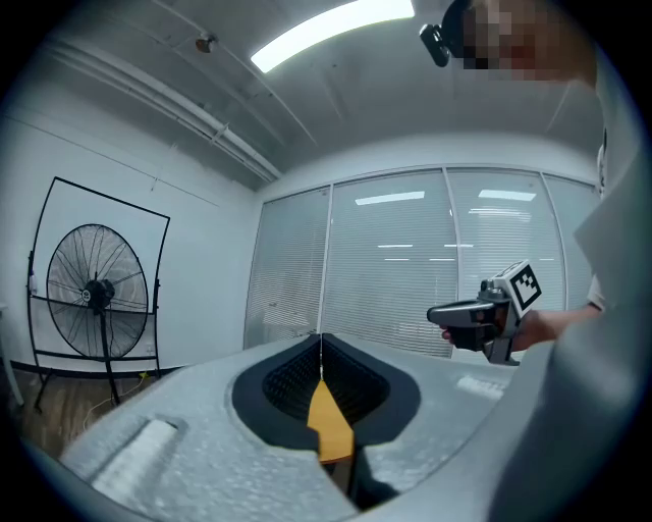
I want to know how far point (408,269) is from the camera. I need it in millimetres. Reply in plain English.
Relative to the camera, point (408,269) sits at a depth of 1152 mm.
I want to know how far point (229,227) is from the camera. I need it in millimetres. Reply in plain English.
Relative to the camera, point (229,227) sits at a depth of 2025 mm.
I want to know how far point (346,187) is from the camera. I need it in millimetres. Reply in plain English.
Relative to the camera, point (346,187) sits at a depth of 1580 mm.
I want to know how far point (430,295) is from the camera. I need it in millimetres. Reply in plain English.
Relative to the camera, point (430,295) sits at a depth of 1033 mm.
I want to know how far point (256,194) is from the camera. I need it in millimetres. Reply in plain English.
Relative to the camera, point (256,194) sits at a depth of 2396 mm.
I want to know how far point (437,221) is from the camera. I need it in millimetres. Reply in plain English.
Relative to the camera, point (437,221) sits at a depth of 1101 mm.
